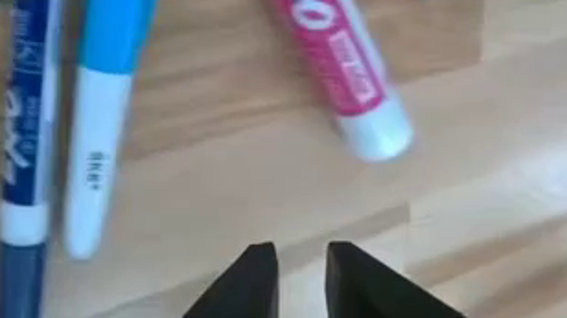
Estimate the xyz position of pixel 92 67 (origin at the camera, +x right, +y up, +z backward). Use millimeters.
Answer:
(-42, 20, -128)

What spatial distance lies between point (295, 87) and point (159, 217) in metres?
0.05

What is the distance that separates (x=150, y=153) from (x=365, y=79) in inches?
2.31

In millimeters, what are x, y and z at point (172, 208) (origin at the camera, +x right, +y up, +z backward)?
(-31, -14, -164)

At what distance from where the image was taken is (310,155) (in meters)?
0.18

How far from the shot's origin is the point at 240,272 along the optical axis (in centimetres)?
9.0

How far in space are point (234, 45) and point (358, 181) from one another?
6.4 centimetres

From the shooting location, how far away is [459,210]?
219mm

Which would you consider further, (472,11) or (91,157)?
(472,11)

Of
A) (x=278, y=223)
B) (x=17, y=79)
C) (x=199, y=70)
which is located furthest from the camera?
(x=278, y=223)

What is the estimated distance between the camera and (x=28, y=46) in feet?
0.40

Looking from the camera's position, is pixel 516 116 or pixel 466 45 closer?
pixel 466 45

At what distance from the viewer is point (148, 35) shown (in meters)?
0.14

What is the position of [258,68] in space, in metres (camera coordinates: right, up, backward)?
(-0.007, 0.024, -0.158)

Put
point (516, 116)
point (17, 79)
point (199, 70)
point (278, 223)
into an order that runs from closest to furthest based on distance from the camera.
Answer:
1. point (17, 79)
2. point (199, 70)
3. point (278, 223)
4. point (516, 116)

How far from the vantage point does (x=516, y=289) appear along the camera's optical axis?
0.843ft

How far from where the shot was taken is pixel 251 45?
15.5 cm

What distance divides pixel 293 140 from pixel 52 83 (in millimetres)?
71

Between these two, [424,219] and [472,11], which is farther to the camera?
[424,219]

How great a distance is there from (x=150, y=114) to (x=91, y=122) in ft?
0.06

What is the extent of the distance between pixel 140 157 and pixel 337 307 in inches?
3.00

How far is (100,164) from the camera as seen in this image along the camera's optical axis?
138 millimetres

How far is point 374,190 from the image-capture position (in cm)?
19.6
